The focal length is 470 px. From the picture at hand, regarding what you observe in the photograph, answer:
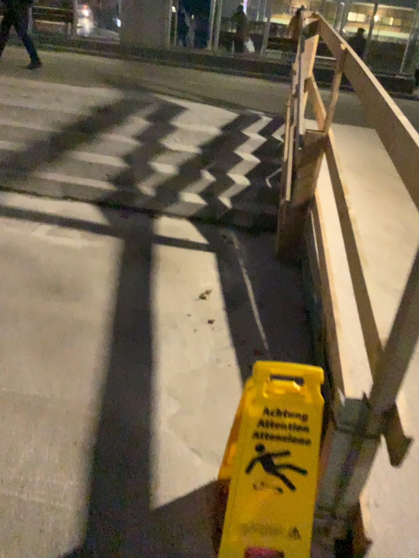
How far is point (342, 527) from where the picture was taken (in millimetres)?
1423

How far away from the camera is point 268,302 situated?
9.97ft

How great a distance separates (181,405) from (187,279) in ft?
4.35

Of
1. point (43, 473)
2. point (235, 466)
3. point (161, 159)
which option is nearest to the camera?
point (235, 466)

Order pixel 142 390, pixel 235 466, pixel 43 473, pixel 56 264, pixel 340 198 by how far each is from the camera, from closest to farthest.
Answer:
1. pixel 235 466
2. pixel 43 473
3. pixel 142 390
4. pixel 340 198
5. pixel 56 264

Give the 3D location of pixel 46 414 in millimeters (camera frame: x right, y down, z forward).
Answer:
(-663, 576, 1909)

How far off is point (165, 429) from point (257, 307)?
124 centimetres

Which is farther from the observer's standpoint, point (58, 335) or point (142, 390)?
point (58, 335)

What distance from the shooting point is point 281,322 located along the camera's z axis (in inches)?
111

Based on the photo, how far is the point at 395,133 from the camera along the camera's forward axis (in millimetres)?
1603

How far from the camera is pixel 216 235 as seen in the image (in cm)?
405

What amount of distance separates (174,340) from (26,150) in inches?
133

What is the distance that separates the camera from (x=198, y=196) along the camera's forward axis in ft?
14.7

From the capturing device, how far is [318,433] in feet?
5.58

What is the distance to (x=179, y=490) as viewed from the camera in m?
1.65

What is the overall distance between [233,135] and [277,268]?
79.9 inches

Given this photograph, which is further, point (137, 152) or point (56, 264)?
point (137, 152)

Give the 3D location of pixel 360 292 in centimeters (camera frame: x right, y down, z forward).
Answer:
(59, 7, 183)

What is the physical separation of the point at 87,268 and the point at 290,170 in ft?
6.13

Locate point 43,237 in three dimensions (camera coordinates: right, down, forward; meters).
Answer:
(-1.27, -0.27, 3.62)

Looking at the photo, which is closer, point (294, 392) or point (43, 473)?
point (294, 392)

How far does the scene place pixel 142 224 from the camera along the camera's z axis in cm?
409

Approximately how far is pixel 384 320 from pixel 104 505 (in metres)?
1.64
